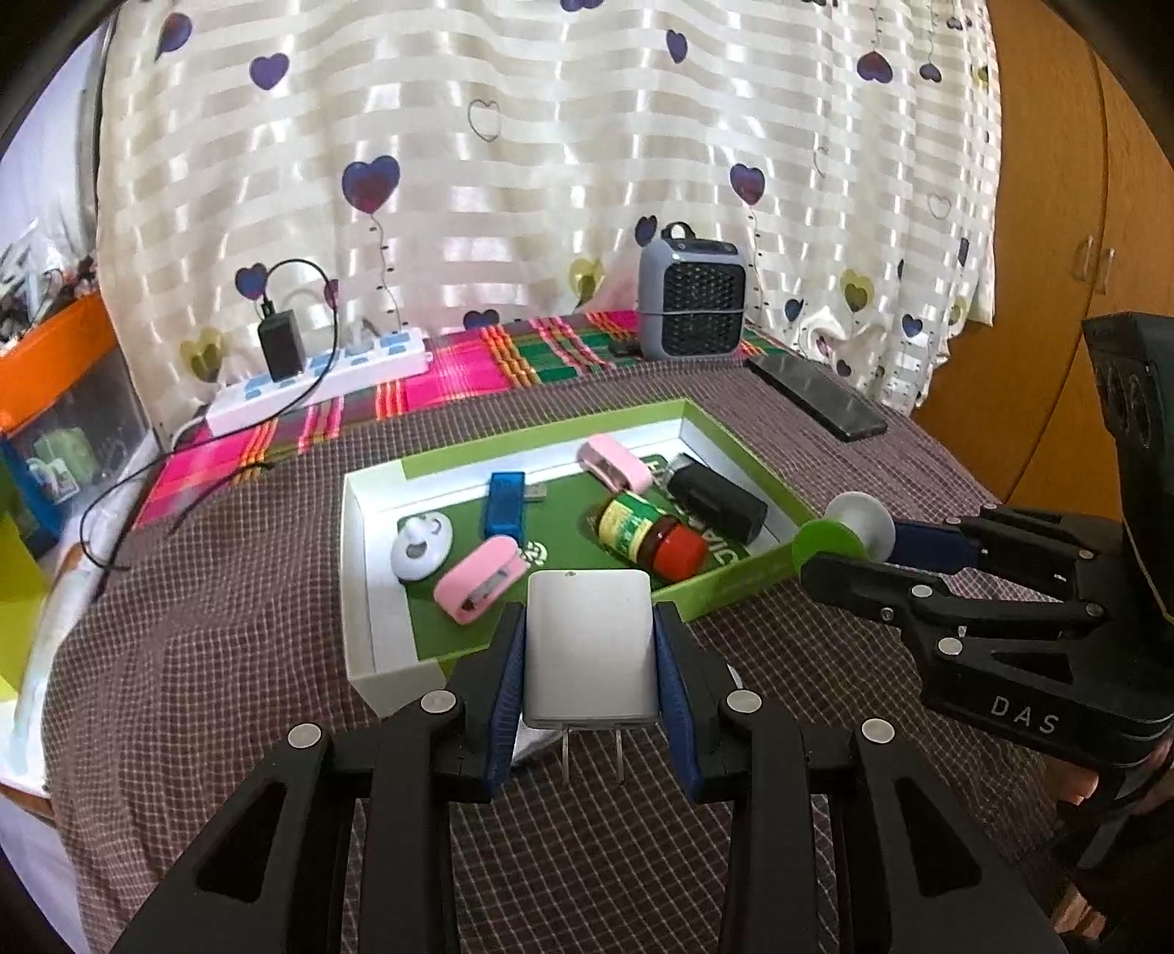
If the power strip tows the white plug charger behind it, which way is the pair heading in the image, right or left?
Left

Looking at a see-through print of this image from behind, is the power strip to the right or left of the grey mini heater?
Right

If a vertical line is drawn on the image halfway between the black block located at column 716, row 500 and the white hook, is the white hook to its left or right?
Left

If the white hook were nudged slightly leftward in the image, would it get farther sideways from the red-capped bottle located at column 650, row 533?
Yes

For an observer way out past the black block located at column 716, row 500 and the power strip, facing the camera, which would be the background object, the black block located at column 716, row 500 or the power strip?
The black block

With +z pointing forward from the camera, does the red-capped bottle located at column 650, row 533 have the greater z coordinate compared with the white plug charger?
Yes

